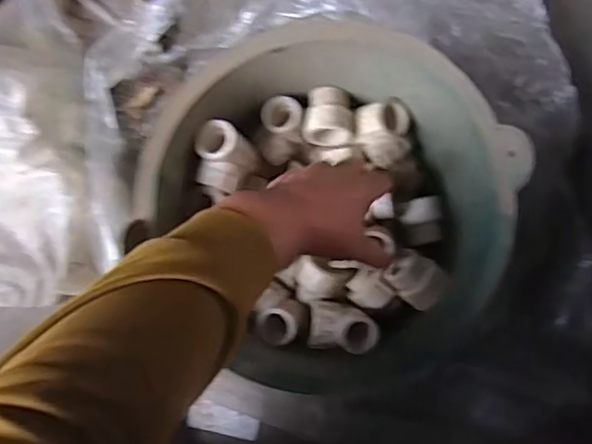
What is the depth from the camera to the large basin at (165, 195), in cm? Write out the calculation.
Edge pixels: (135, 175), (531, 175)
Physical span parallel to the image plane ≈ 33.8 cm
Apparent span = 531 − 135 = 396 px
Focal length ≈ 580 px
Depth = focal length × physical span ÷ apparent span = 580 × 33.8 ÷ 396 = 49.5 cm
